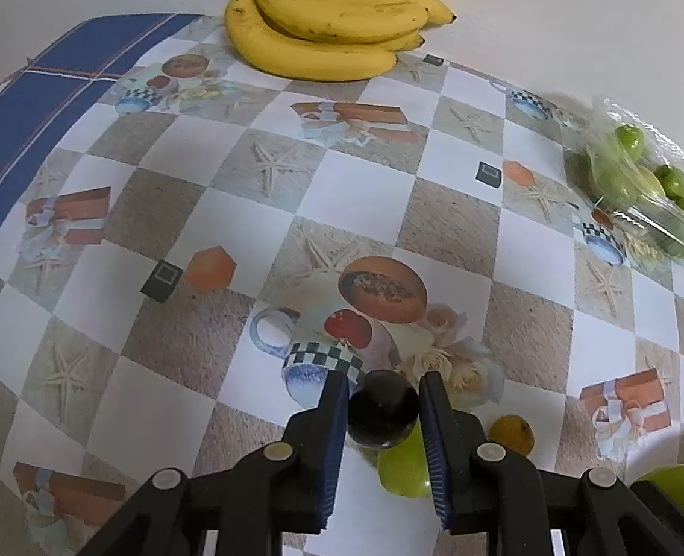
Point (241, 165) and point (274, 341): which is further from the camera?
Point (241, 165) is further.
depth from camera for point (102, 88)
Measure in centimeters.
It's 28.2 centimetres away.
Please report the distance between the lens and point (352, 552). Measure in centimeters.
Close to 14.9 centimetres.
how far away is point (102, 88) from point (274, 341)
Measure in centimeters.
About 32.2 centimetres, straight-line.
